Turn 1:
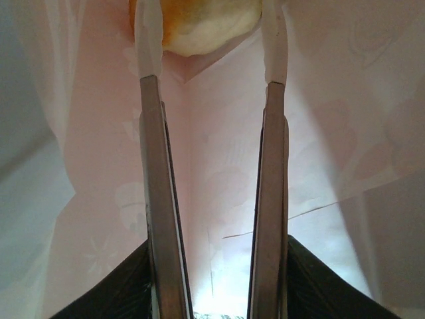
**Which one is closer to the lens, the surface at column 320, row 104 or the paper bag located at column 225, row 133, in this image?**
the surface at column 320, row 104

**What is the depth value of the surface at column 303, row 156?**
approximately 8.4 inches

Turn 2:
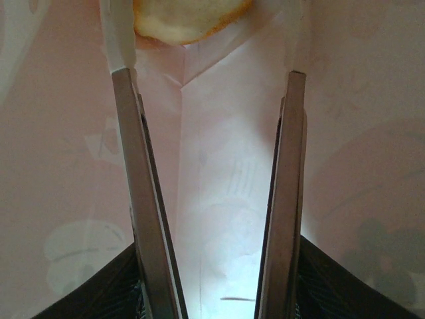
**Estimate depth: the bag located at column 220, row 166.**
approximately 9.2 inches

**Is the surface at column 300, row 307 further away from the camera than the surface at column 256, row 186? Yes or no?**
no

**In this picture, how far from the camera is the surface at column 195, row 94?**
approximately 10.0 inches

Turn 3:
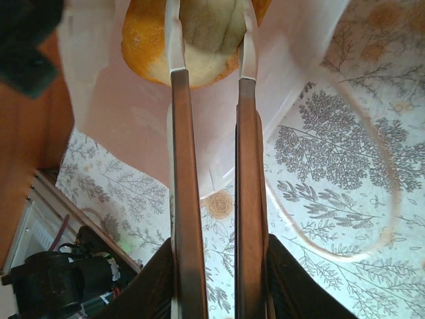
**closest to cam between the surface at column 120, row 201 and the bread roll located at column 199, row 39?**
the bread roll located at column 199, row 39

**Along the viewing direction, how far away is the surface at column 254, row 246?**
approximately 3.0 inches

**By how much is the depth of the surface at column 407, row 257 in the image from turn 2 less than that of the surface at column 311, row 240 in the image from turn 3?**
6.3 inches

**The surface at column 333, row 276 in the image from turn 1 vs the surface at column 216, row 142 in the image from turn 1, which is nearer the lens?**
the surface at column 333, row 276 in the image from turn 1

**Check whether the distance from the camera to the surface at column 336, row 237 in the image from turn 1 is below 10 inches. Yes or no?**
yes

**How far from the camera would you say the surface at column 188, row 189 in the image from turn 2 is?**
approximately 10.2 inches

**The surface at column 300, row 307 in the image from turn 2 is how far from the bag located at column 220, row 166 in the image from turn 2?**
approximately 6.2 inches

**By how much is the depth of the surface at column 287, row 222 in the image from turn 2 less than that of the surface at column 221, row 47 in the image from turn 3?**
2.2 inches

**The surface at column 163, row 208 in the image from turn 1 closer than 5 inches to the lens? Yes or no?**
yes

